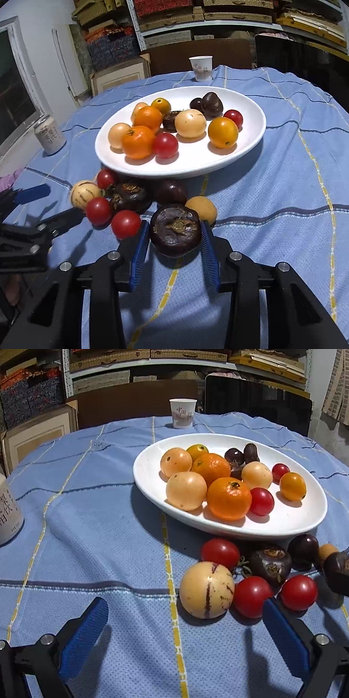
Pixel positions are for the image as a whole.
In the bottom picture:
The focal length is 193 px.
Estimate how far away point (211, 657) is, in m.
0.115
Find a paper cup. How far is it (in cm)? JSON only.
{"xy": [183, 413], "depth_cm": 41.7}
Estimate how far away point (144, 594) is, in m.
0.147
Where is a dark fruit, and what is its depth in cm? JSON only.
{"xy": [336, 570], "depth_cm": 12.2}
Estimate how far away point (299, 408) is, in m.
1.100
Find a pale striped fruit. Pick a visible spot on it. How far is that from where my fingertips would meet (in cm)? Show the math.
Where the fingertips would meet: at (183, 596), depth ≈ 13.1 cm
Pale striped fruit: at (206, 589), depth ≈ 12.0 cm
Forward = object depth - fingertip depth = 12.0 - 13.1 = -1.1 cm
Right of the fingertips ≈ 1.5 cm
Down from the fingertips ≈ -0.7 cm
Distance = sqrt(forward^2 + right^2 + down^2) = sqrt((-1.1)^2 + 1.5^2 + (-0.7)^2) = 2.0 cm
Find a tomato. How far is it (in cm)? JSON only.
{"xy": [251, 596], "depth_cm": 12.6}
